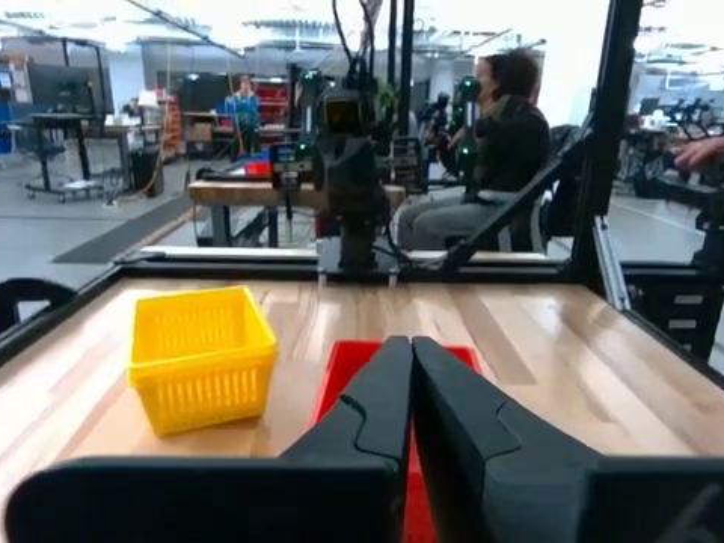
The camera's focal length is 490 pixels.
Relative to the camera, the spot at (616, 260) sits at a depth of 72.7 cm.
The distance between the lens and the spot at (198, 24) is 465.7 cm.
Along the camera's viewing axis, the spot at (622, 353) is 56.4 cm out.
Seen from the camera, the spot at (83, 175) lies at a depth of 527.6 cm.
Along the camera's viewing axis, the spot at (448, 55) is 442.2 cm out.
From the viewpoint of this photo, the spot at (322, 254) is 82.6 cm away.
As far as I can tell, the spot at (27, 432) is 40.9 cm from the camera.
Straight-line distance, the spot at (83, 175) to the spot at (616, 260): 574.7 cm.
